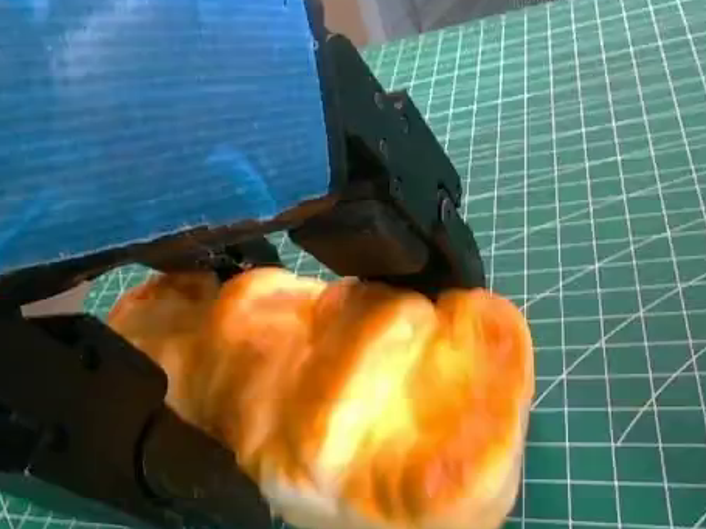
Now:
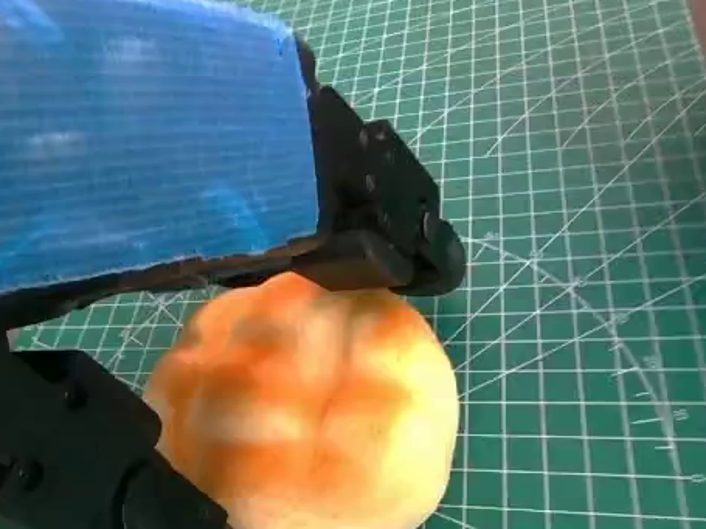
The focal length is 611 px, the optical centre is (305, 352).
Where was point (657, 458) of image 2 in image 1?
out of view
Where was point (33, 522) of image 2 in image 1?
on the gripper
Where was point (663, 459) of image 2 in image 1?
out of view
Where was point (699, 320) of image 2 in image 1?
out of view
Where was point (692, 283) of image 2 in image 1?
out of view
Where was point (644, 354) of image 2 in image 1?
out of view
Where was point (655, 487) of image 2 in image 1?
out of view
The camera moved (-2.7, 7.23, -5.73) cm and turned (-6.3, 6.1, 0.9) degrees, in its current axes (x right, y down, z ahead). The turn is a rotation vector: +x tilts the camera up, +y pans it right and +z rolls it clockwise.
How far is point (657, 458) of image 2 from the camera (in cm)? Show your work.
In image 1: out of view, so can't triangulate
Depth by eye ≈ 14.2 cm
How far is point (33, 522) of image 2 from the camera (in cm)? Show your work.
In image 1: it moves with the camera, so can't triangulate
Depth by eye ≈ 7.4 cm
